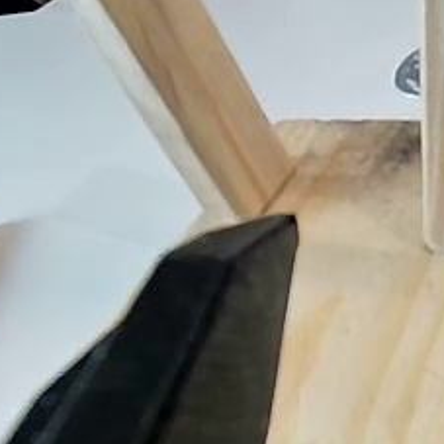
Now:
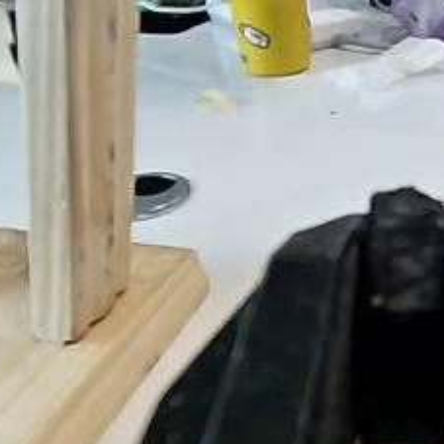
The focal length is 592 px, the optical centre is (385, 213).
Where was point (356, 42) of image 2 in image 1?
out of view
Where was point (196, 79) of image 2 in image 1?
out of view
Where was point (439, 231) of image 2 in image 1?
on the gripper
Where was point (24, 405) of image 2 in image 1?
out of view
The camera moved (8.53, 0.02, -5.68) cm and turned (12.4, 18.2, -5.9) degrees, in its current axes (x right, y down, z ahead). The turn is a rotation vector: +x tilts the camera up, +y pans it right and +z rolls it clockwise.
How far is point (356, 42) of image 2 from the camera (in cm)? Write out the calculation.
Match in image 1: out of view, so can't triangulate
Estimated depth ≈ 60.6 cm
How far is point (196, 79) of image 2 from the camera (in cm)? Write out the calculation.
Match in image 1: out of view, so can't triangulate
Estimated depth ≈ 52.5 cm
